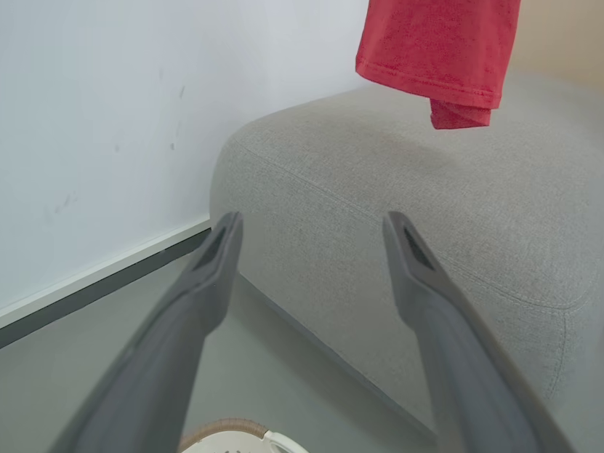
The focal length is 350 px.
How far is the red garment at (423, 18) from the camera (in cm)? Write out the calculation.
Actual span ~ 14.7 cm
Edges: (368, 7), (513, 37)
Apparent span = sqrt((513 - 368)**2 + (37 - 7)**2) = 148 px
Distance from the camera = focal length * actual span / apparent span = 350 * 14.7 / 148 = 34.8 cm
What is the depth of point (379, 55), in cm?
37.2
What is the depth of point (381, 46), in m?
0.368
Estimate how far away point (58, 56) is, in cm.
45.1
